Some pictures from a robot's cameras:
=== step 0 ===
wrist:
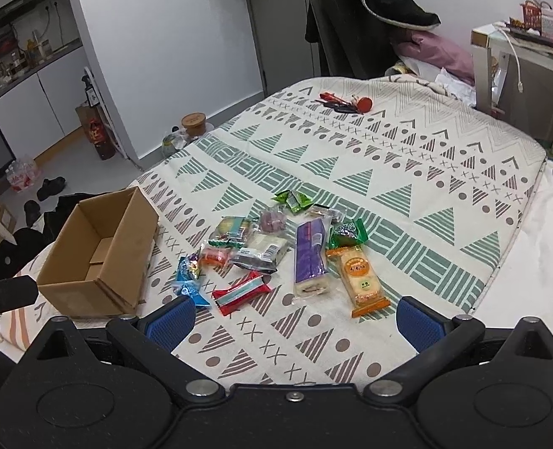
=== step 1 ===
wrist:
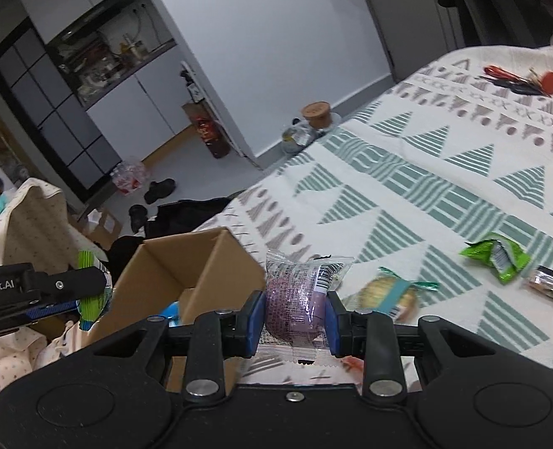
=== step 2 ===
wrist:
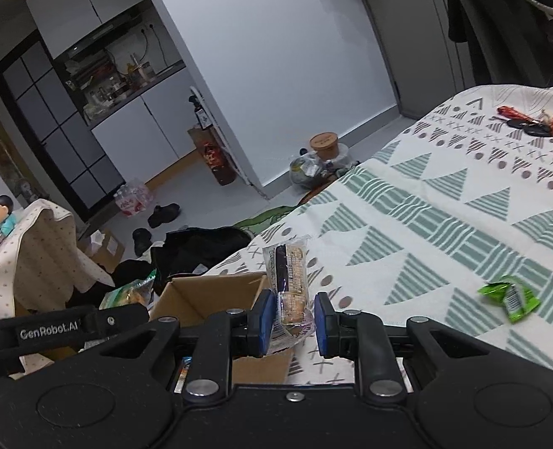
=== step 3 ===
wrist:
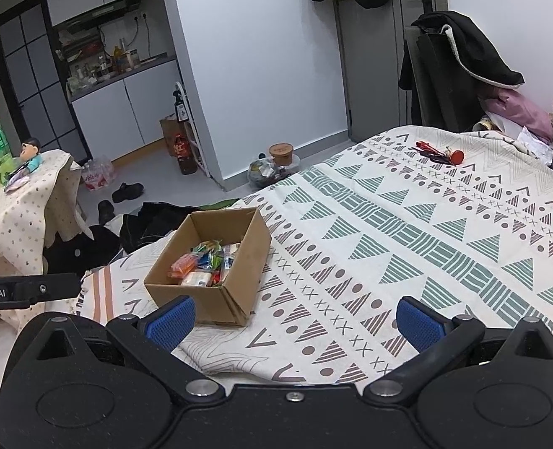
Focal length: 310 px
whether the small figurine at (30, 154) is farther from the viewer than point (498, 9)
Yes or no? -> No
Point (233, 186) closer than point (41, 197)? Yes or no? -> No
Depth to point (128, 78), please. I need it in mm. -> Approx. 2228mm
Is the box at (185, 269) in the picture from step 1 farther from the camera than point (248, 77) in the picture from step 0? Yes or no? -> No
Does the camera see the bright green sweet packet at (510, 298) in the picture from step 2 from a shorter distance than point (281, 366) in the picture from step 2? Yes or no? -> Yes
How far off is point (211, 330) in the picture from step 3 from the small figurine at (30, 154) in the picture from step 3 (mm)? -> Approx. 695mm
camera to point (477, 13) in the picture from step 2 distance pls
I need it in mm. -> Approx. 513mm
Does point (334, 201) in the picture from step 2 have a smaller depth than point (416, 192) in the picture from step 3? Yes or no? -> Yes
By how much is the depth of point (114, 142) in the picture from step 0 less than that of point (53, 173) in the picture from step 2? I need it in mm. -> 705mm
